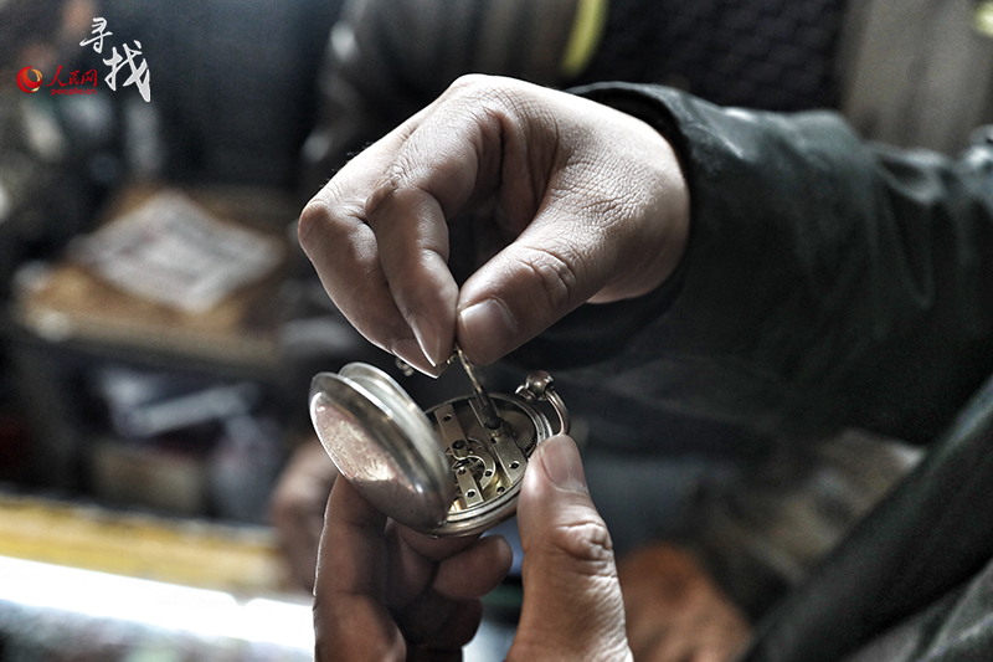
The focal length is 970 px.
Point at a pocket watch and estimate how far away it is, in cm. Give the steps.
Pixel: (432, 446)
Edge pixels: (315, 429), (566, 431)
Size in the image = √((566 - 315)² + (431 - 429)²) = 251 px
Actual size ≈ 7.2 cm
Depth = focal length × actual size / size in the image = 970 × 7.2 / 251 = 27.8 cm
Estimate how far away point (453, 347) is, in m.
0.28
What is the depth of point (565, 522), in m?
0.28
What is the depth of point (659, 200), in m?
0.34
